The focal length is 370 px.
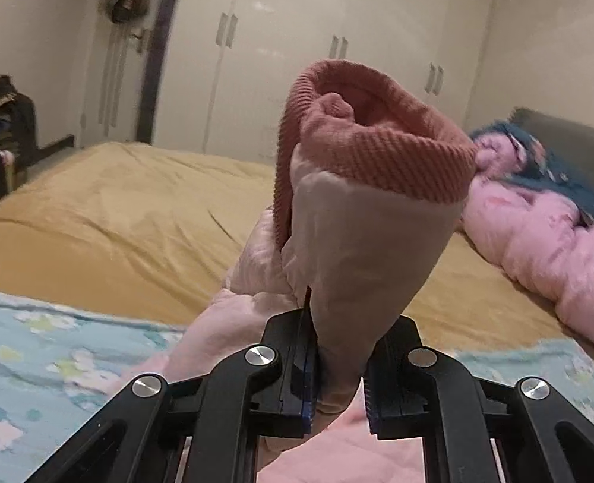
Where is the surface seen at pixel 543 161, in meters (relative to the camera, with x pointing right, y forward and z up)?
(1.038, 1.266, 0.316)

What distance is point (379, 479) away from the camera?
0.323m

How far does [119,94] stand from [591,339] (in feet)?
10.194

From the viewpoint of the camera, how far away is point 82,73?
251.1 centimetres

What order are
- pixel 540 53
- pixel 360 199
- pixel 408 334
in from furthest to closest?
pixel 540 53
pixel 408 334
pixel 360 199

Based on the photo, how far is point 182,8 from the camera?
6.537 ft

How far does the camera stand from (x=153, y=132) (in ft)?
7.696

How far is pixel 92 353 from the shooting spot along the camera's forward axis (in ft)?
1.495

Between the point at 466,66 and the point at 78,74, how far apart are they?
10.699ft

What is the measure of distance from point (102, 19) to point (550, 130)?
10.984 feet

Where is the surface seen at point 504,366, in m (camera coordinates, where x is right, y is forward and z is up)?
(0.388, 0.594, -0.255)

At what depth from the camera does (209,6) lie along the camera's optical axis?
6.606 feet

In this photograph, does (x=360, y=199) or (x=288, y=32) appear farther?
(x=288, y=32)

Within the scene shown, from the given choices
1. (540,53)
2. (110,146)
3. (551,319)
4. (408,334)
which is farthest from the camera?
(540,53)

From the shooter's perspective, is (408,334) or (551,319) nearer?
(408,334)

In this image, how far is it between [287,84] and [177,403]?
2.511 metres

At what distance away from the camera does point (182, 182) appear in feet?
4.007

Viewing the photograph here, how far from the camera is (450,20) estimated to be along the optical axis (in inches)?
87.54

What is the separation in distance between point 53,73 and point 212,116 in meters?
1.435

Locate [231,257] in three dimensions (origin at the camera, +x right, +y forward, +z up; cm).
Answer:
(-14.7, 81.8, -3.7)

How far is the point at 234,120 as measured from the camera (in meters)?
2.395

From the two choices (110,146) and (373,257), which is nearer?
(373,257)

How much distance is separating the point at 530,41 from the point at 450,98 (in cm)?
81.0
